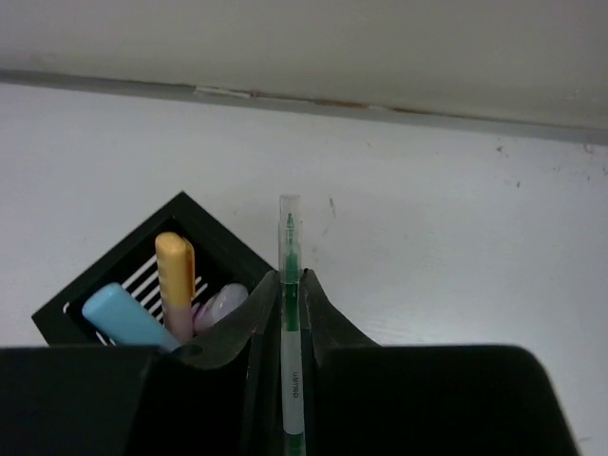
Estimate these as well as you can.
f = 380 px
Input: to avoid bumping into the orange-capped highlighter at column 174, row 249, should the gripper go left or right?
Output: right
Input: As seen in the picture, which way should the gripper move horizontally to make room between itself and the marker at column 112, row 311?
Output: right
